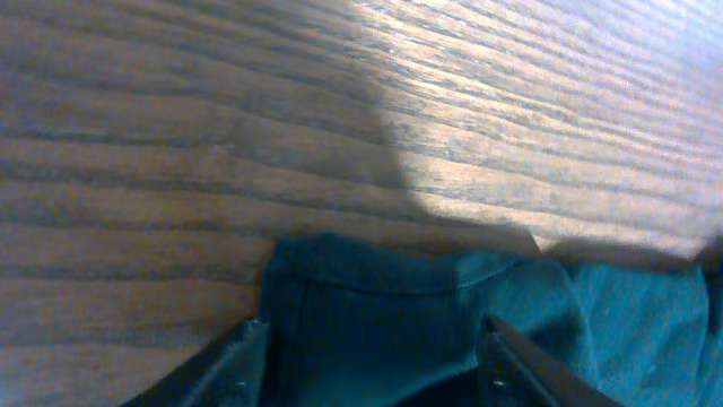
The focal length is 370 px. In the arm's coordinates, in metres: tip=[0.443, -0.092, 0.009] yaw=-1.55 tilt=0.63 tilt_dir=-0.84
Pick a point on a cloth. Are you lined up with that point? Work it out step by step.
Cloth: at (363, 338)
Going straight down, the gripper lands at: (341, 318)
Offset right in the picture ≈ 0.006 m
Offset up in the picture ≈ -0.006 m
Picture right, in the arm's axes = (cos(yaw), sin(yaw)) = (cos(-1.55), sin(-1.55)) = (0.021, -1.000)
Picture up, in the arm's axes = (-sin(yaw), cos(yaw)) = (1.000, 0.021)
Move = offset right × picture right + offset up × picture up = 0.006 × (0.021, -1.000) + (-0.006) × (1.000, 0.021) = (-0.006, -0.006) m
New position = tip + move = (0.443, -0.092) + (-0.006, -0.006) = (0.437, -0.098) m
Distance to move = √((-0.006)² + (-0.006)²) = 0.008 m
Lined up (within 0.02 m)? 0.008 < 0.02, so yes
